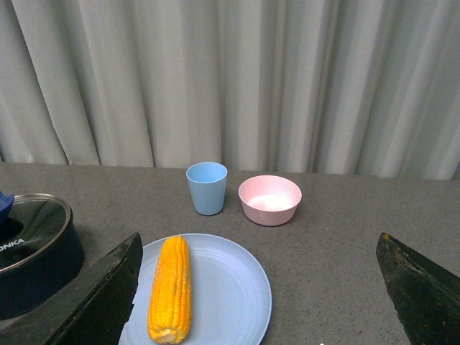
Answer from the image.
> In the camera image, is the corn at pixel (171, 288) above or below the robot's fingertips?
In the camera image, the corn at pixel (171, 288) is below the robot's fingertips.
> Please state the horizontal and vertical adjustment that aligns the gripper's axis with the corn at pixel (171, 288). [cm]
Shift 8 centimeters left and 23 centimeters down.
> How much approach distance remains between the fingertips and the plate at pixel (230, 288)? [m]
Still 0.20 meters.
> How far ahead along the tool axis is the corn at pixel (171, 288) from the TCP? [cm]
Looks like 16 centimeters.
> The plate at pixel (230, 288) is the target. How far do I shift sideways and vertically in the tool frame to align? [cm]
Shift 1 centimeter left and 27 centimeters down.
